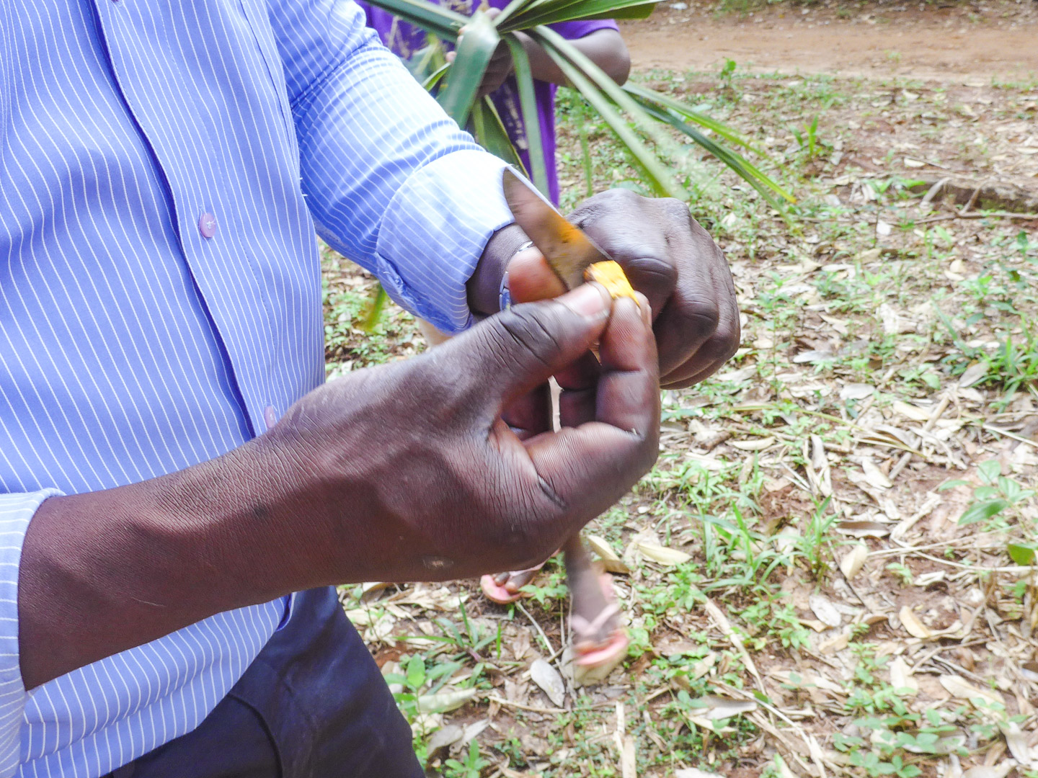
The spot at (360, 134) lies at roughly 1127 millimetres from the camera.
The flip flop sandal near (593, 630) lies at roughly 1071 millimetres from the camera.
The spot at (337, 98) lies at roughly 1146 millimetres from the camera.
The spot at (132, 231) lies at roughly 907 millimetres from the camera.
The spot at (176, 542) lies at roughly 732 millimetres from the camera.
